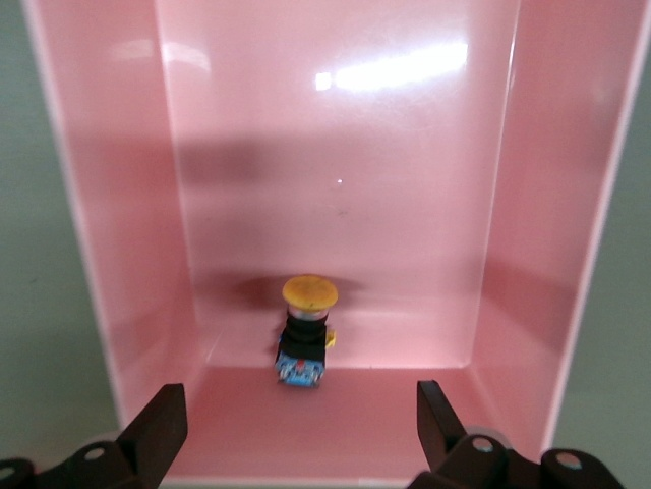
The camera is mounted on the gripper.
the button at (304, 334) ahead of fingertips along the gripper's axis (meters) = 0.117
